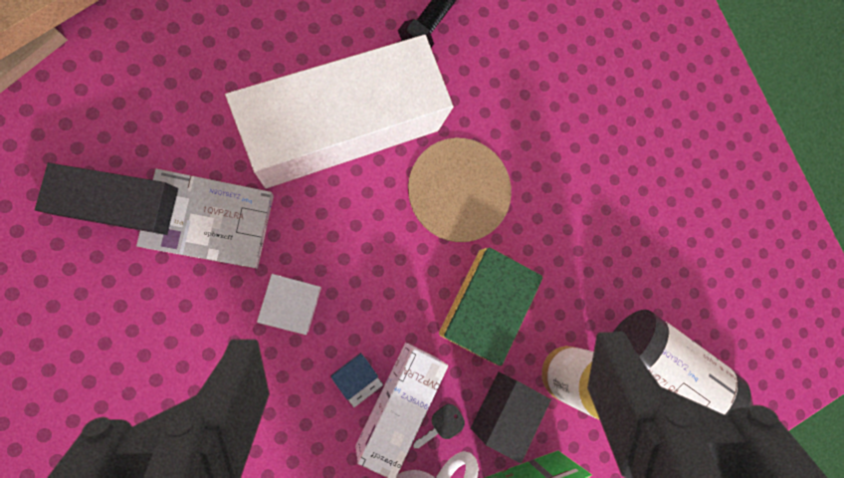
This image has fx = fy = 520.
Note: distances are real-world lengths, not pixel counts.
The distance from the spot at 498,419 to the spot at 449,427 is 6.2 cm.
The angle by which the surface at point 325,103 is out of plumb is 90 deg.
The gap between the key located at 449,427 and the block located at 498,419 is 0.7 cm.
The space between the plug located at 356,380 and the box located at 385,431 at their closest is 0.3 cm.
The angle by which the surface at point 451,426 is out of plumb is 90 deg.
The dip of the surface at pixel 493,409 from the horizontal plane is 90 deg.
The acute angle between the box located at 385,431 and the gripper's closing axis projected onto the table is 62 deg.
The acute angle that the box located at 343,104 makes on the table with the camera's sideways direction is 21 deg.
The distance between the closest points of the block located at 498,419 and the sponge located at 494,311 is 1.1 cm.
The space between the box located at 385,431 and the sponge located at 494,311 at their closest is 2.0 cm.
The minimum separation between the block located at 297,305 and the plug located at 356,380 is 4.4 cm.
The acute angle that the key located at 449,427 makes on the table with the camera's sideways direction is 33 deg.
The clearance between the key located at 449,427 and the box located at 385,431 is 1.5 cm.
